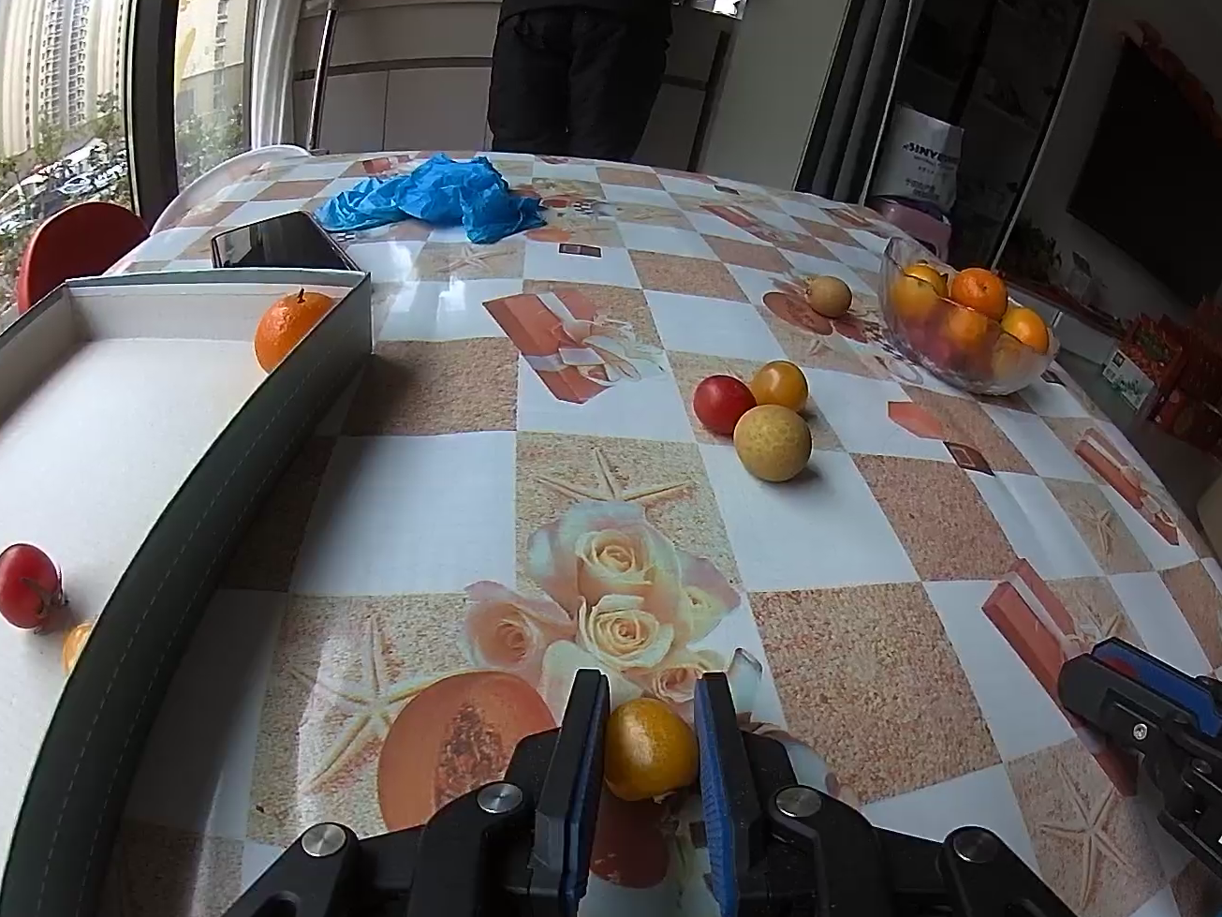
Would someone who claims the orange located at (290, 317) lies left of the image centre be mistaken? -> no
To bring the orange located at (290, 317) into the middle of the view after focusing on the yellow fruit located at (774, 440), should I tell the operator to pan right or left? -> left
